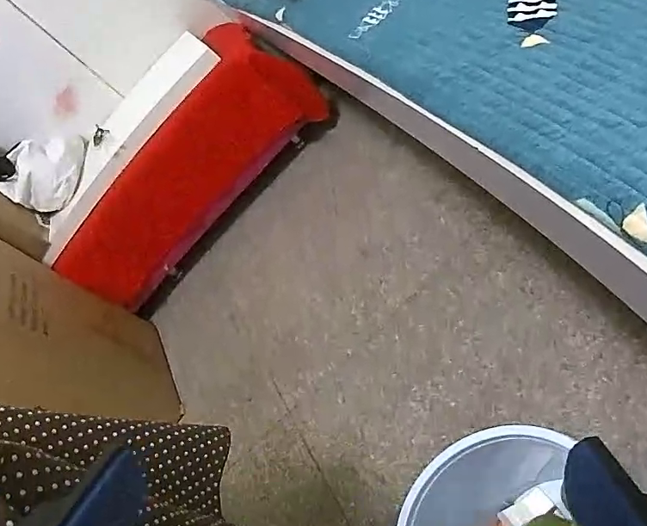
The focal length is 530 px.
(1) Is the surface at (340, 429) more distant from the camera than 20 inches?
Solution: Yes
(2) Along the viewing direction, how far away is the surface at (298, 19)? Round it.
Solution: Roughly 0.90 metres
